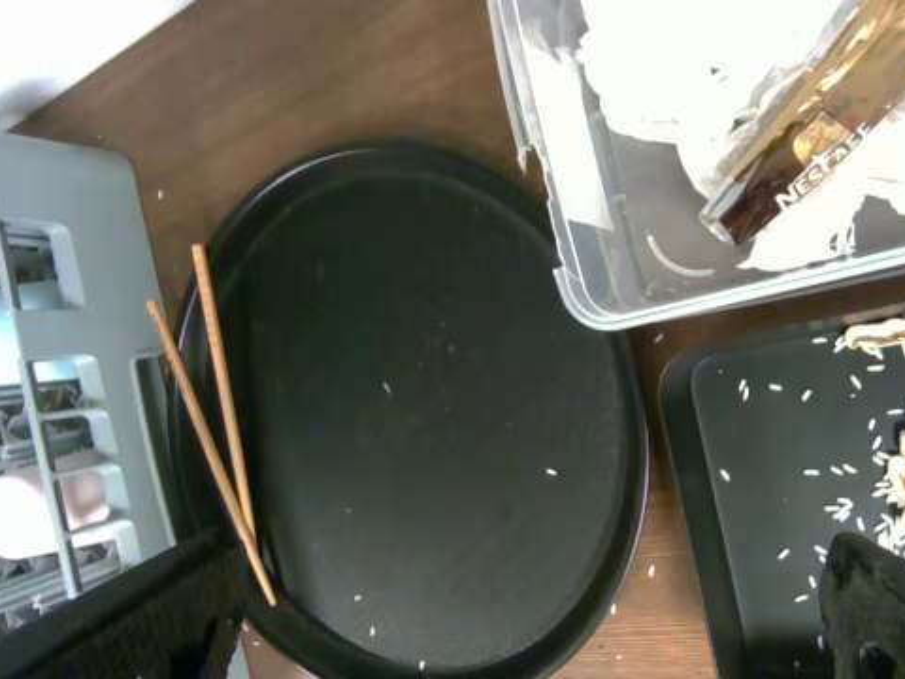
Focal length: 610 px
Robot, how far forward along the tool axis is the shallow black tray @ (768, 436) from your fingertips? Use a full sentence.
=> Moving straight along its axis, the tool tip reaches the level of the shallow black tray @ (768, 436) after 18.9 cm.
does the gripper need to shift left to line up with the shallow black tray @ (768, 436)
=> No
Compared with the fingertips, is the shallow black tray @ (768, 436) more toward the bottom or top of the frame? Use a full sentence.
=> The shallow black tray @ (768, 436) is closer to the top edge than the fingertips.
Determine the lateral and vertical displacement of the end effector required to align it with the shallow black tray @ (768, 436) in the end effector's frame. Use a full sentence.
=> The gripper should go 11.9 cm to the right and 10.2 cm down.
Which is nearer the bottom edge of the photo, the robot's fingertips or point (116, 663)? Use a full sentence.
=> Point (116, 663) is nearer the bottom of the photo than the robot's fingertips.
